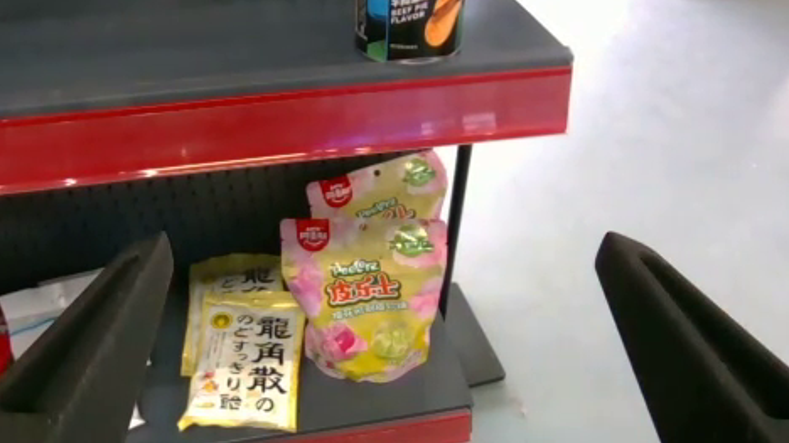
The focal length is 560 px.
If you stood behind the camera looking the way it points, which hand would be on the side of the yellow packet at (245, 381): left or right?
left
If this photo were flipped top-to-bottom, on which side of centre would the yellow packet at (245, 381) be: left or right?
left
